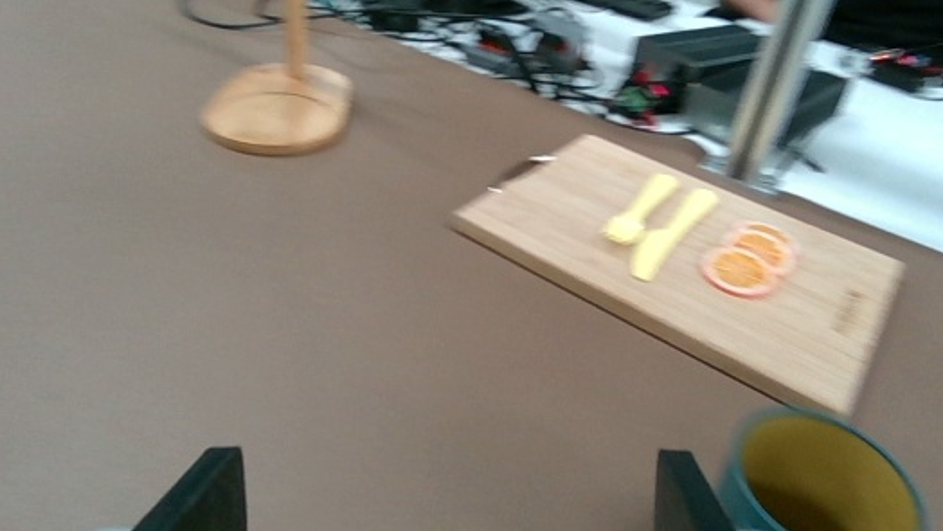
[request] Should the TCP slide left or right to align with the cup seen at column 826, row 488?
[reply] right
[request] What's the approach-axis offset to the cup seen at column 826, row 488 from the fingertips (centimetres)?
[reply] roughly 17.6 centimetres
